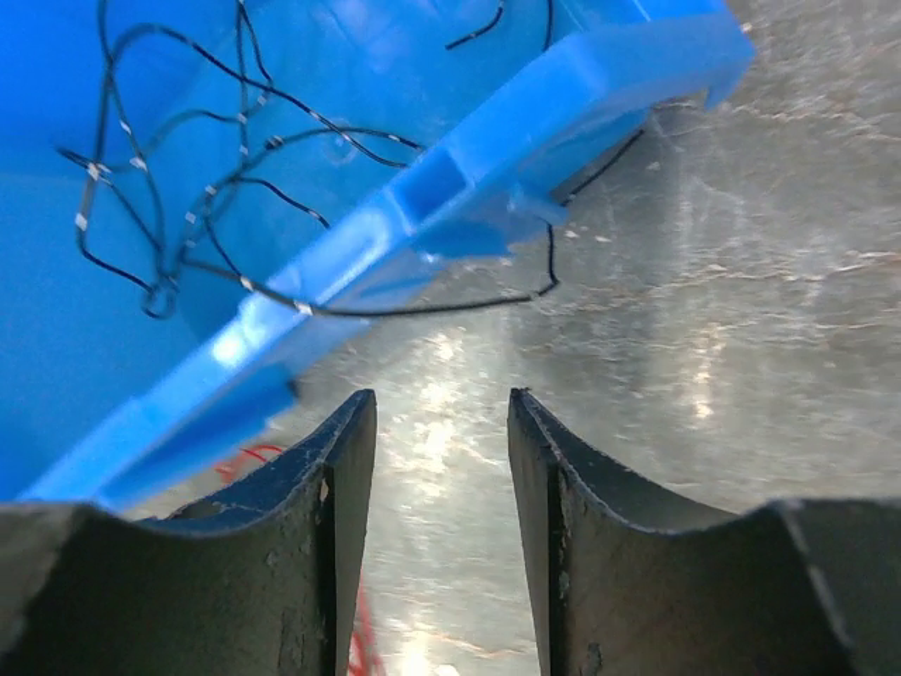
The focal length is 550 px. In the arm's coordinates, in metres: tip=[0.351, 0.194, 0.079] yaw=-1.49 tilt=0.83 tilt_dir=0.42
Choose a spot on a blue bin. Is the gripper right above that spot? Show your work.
Blue bin: at (73, 373)
Spot straight below the gripper: (498, 368)
Offset right in the image ≈ -0.140 m
Offset up in the image ≈ 0.000 m
Image right, in the arm's axes = (cos(yaw), sin(yaw)) = (cos(-1.49), sin(-1.49)) = (0.081, -0.997)
Image up, in the arm's axes = (-sin(yaw), cos(yaw)) = (0.997, 0.081)
Move = offset right × image right + offset up × image up = -0.140 × (0.081, -0.997) + 0.000 × (0.997, 0.081) = (-0.011, 0.140) m
Target = tip + move = (0.351, 0.194) + (-0.011, 0.140) = (0.340, 0.334) m
Distance to move = √((-0.011)² + 0.140²) = 0.140 m
Lined up (within 0.02 m)? 0.140 ≥ 0.02, so no
